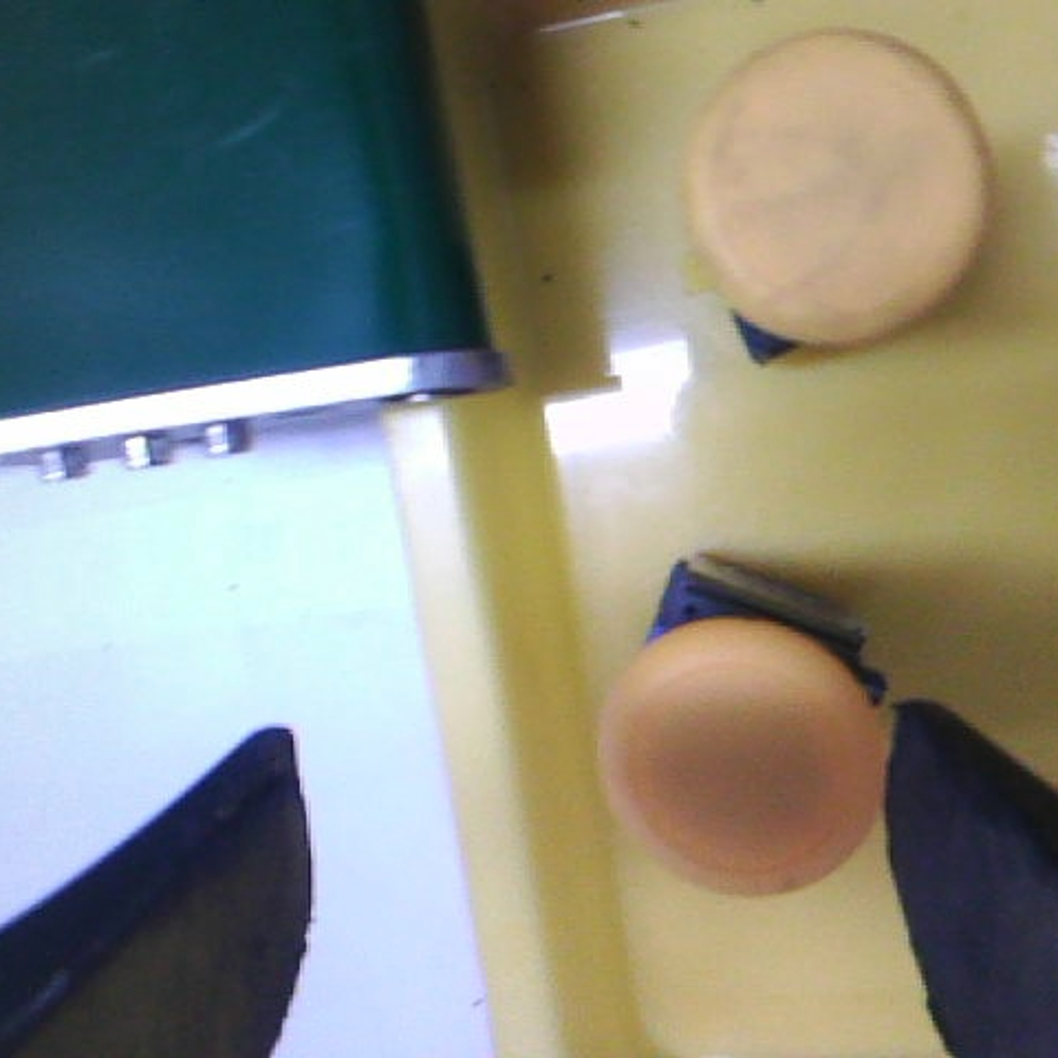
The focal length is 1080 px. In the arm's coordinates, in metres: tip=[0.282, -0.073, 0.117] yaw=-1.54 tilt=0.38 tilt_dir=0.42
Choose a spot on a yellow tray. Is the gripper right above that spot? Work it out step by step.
Yellow tray: pixel (1034, 532)
Going straight down, the gripper lands at: (643, 738)
Offset right in the picture ≈ 0.068 m
Offset up in the picture ≈ 0.023 m
Picture right, in the arm's axes = (cos(yaw), sin(yaw)) = (cos(-1.54), sin(-1.54)) = (0.031, -1.000)
Picture up, in the arm's axes = (-sin(yaw), cos(yaw)) = (1.000, 0.031)
Move = offset right × picture right + offset up × picture up = 0.068 × (0.031, -1.000) + 0.023 × (1.000, 0.031) = (0.025, -0.067) m
New position = tip + move = (0.282, -0.073) + (0.025, -0.067) = (0.307, -0.140) m
Length of the move = √(0.025² + (-0.067)²) = 0.072 m
Lined up (within 0.02 m)? 0.072 ≥ 0.02, so no
